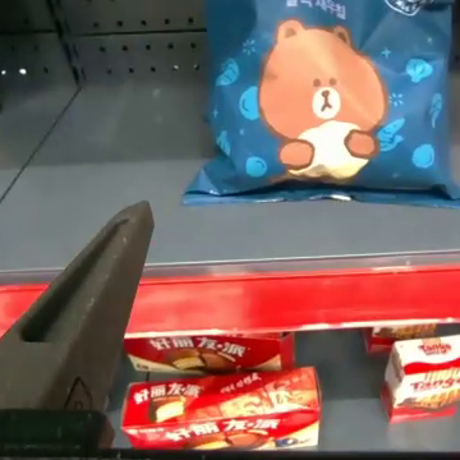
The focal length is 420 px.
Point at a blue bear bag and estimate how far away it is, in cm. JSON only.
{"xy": [329, 114], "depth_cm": 25.6}
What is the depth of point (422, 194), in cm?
30.0
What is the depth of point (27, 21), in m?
0.426
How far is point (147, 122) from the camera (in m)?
0.399
